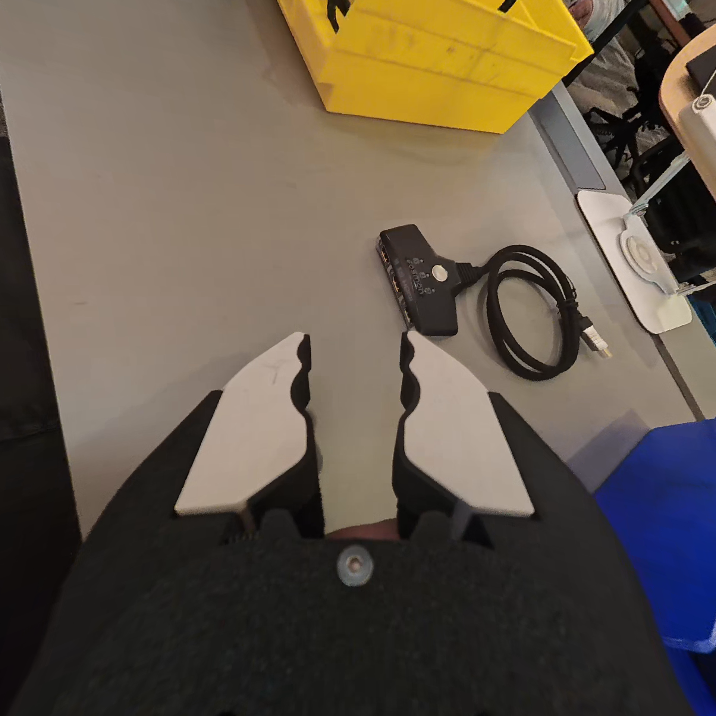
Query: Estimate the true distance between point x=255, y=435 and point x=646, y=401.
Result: 44.5 cm
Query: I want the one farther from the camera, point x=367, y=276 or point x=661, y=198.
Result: point x=661, y=198
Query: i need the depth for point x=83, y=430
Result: 14.3 cm
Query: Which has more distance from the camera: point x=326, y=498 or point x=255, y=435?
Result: point x=326, y=498
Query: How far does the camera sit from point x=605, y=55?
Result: 321.9 cm
